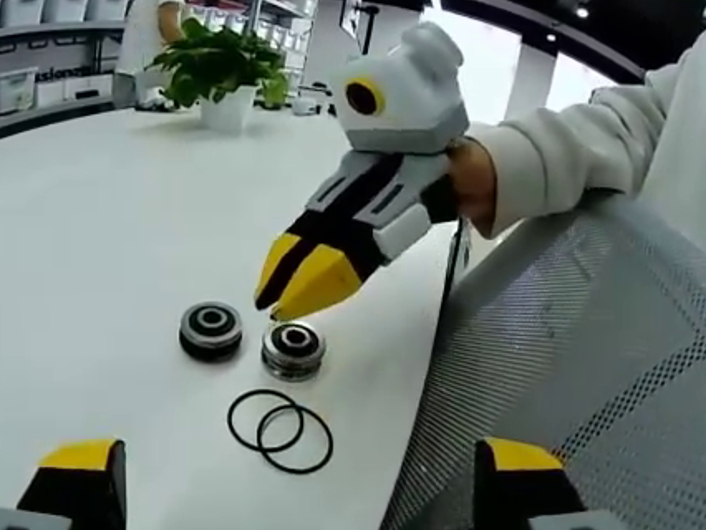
farther from viewpoint pixel [224, 199] vs pixel [176, 361] = pixel [224, 199]
farther from viewpoint pixel [315, 462] vs pixel [456, 5] = pixel [456, 5]
farther from viewpoint pixel [163, 103] vs pixel [151, 183] = pixel [163, 103]
